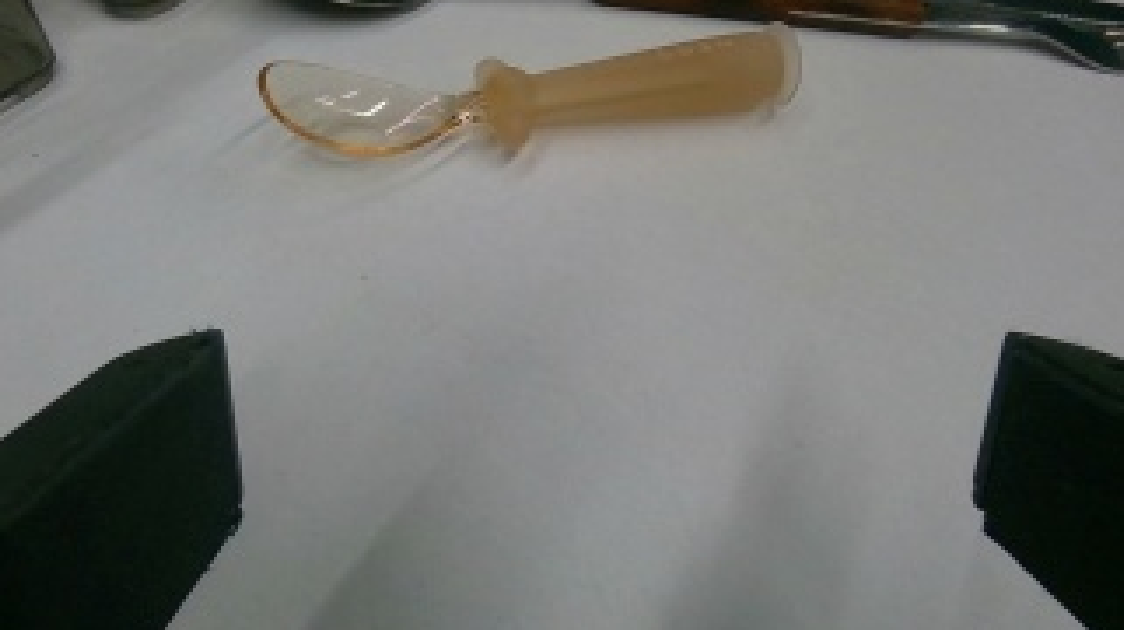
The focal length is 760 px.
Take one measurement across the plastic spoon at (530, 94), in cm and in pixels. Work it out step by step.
Actual size ≈ 12.8 cm
Endpoints: (276, 113), (796, 76)
Size in the image = √((796 − 276)² + (113 − 76)²) = 521 px
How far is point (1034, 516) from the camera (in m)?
0.073
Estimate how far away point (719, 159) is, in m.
0.188
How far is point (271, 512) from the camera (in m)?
0.124
